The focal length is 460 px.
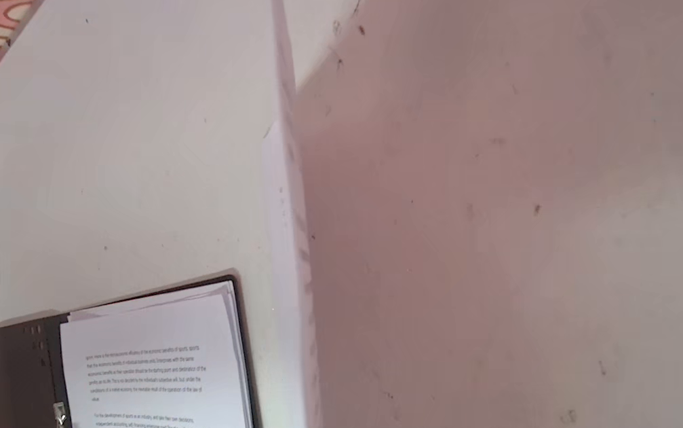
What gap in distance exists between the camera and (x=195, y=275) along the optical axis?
0.295m

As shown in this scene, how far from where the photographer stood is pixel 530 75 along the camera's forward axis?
189 millimetres

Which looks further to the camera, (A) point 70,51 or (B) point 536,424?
(A) point 70,51

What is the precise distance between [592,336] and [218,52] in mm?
247

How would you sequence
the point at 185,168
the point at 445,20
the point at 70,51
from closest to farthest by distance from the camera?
the point at 445,20
the point at 185,168
the point at 70,51

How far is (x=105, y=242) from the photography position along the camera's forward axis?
359 mm

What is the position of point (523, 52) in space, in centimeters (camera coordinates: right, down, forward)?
(7.1, -5.8, 19.1)

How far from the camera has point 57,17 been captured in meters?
0.401

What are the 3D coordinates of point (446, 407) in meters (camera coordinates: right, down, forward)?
(0.047, 0.082, 0.201)

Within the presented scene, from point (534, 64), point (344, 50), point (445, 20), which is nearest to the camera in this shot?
point (534, 64)

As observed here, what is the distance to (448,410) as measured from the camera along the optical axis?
20.0 cm

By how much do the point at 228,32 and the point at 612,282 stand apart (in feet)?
0.780

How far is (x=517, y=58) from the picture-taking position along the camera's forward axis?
19.2 centimetres

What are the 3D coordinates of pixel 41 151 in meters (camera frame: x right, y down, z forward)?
(-0.285, -0.054, 0.422)

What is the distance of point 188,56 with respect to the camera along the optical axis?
30.5 cm

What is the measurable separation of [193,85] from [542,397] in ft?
0.849

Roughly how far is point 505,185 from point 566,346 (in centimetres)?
6.3

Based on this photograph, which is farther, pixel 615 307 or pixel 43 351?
pixel 43 351

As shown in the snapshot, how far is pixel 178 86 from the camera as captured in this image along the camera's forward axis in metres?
0.310

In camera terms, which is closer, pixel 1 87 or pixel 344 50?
pixel 344 50

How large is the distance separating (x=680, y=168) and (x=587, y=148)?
0.094ft

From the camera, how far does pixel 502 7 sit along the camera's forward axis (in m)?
0.197

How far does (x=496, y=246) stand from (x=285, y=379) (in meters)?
0.136
